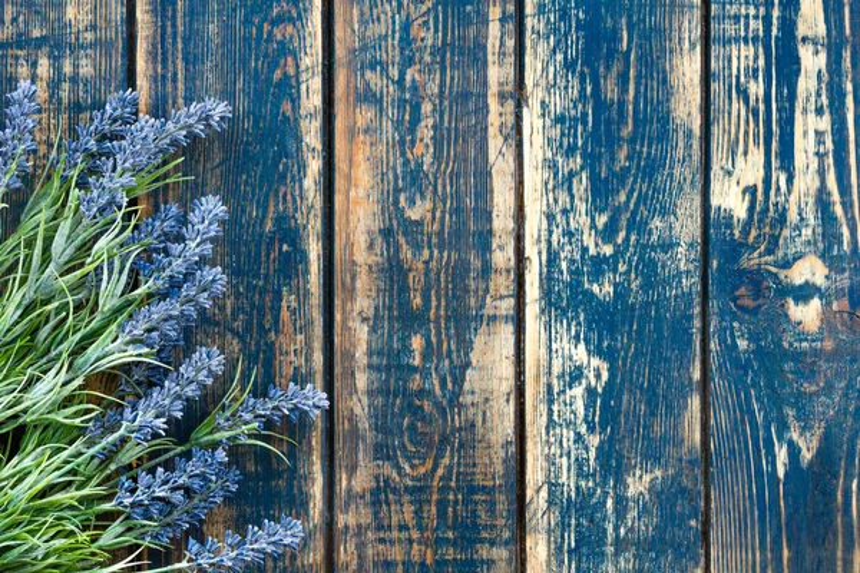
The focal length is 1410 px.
The true width of the lavender sprig at (144, 151) is 0.028 m.
The camera is separated from the lavender sprig at (144, 151) by 0.657 m.
